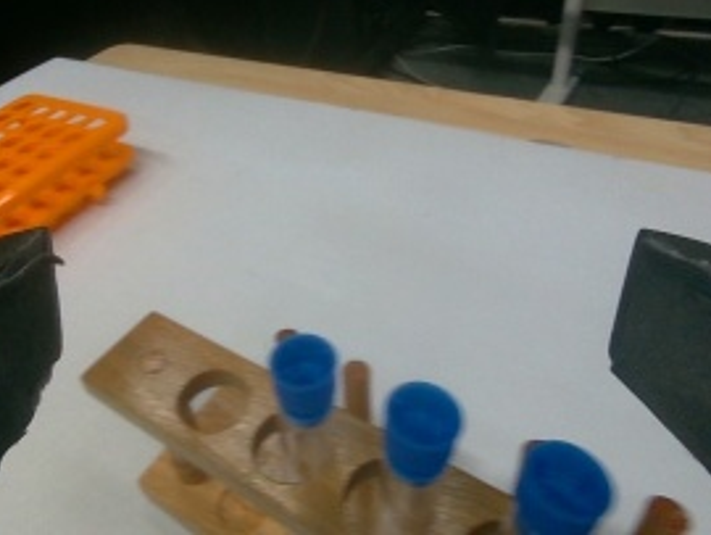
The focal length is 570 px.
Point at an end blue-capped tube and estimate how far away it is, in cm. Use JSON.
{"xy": [564, 494], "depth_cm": 10.8}
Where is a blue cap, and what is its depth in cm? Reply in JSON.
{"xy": [422, 412], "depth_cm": 12.2}
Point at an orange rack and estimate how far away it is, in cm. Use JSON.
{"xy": [14, 172], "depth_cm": 38.5}
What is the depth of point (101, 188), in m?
0.417
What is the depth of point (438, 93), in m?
0.530
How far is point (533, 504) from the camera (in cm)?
10.8
